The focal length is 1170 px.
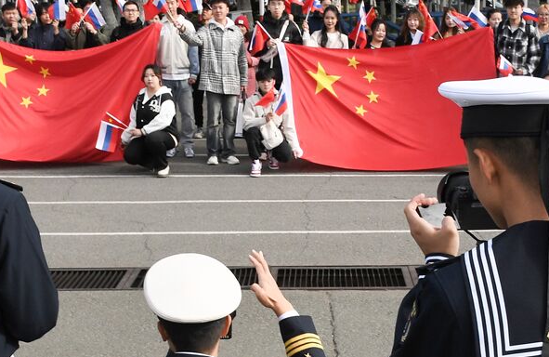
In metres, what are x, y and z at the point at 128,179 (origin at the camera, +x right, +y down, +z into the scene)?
(-1.69, 0.02, 13.66)

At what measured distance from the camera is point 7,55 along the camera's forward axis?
14720 millimetres

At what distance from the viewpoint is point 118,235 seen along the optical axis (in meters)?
10.6

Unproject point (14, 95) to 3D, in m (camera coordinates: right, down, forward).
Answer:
(-3.21, -1.02, 14.69)

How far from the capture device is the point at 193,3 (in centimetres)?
1628

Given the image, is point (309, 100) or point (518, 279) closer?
point (518, 279)

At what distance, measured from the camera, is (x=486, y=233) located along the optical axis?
10.2 metres

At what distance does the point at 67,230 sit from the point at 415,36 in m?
7.01

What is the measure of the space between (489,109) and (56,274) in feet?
23.3

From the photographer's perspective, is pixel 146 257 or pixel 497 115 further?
pixel 146 257

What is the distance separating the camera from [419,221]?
2.81 meters

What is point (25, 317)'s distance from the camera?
350cm

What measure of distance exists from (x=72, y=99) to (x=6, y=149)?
3.33 feet

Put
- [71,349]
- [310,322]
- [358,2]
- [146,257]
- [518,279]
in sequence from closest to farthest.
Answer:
1. [518,279]
2. [310,322]
3. [71,349]
4. [146,257]
5. [358,2]

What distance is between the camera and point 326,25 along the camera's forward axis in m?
15.9

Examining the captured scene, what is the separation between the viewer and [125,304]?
831 cm

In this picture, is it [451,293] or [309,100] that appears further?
[309,100]

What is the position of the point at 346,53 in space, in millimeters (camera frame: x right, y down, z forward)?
(886, -1515, 14307)

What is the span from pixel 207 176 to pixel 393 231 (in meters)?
3.75

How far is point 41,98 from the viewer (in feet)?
48.2

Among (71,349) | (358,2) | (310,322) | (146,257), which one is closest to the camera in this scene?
(310,322)

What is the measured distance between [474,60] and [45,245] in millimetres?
6251

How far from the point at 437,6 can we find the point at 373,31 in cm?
2565
